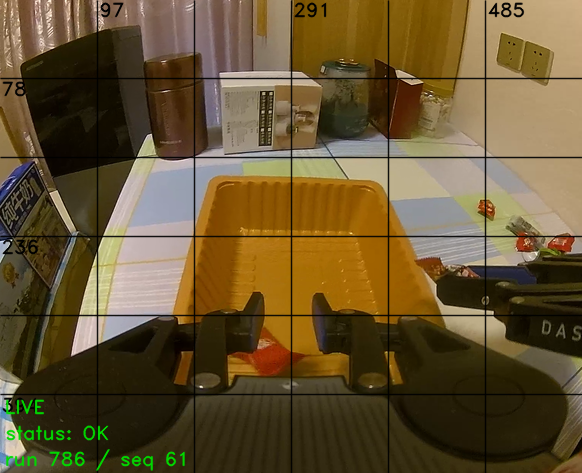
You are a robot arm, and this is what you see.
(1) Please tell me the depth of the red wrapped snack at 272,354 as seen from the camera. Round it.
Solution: Approximately 22 cm.
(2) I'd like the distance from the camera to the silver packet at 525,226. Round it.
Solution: Approximately 36 cm.
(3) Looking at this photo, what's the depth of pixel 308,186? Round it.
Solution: Approximately 34 cm.
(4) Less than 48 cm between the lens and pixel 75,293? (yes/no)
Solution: No.
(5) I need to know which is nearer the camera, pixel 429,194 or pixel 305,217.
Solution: Pixel 305,217.
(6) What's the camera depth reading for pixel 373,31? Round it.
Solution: Approximately 53 cm.
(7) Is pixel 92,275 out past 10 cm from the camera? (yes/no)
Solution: Yes.
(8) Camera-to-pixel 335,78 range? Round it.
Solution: Approximately 50 cm.
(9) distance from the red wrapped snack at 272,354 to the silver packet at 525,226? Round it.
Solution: Approximately 45 cm.
